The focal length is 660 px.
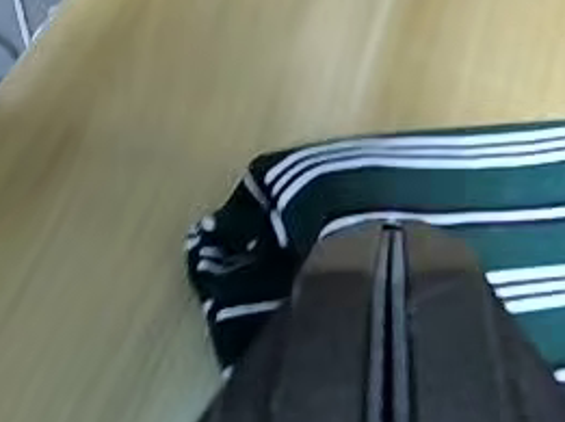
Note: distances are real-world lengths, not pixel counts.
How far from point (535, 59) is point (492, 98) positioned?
2.3 centimetres

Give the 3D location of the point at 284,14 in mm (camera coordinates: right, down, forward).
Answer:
(1, -60, 201)

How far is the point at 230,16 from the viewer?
20.1cm

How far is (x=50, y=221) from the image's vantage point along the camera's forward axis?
167 millimetres

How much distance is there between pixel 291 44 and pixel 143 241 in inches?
2.88

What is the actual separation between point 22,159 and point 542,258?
0.424 feet

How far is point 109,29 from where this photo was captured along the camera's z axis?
198 mm

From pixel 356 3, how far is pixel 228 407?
0.165 m

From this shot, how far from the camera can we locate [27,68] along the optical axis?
192 mm

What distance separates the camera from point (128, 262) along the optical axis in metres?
0.160

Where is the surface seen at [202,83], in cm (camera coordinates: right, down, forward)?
(-2.2, -3.6, 18.7)

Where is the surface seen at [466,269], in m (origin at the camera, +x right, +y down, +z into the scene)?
(0.022, 0.007, 0.075)

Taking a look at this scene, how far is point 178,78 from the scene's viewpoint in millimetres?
189

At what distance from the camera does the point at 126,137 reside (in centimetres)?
17.8

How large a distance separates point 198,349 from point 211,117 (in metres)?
0.064

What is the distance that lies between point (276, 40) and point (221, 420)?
149 mm

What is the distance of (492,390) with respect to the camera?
0.198 ft

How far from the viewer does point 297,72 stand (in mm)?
189
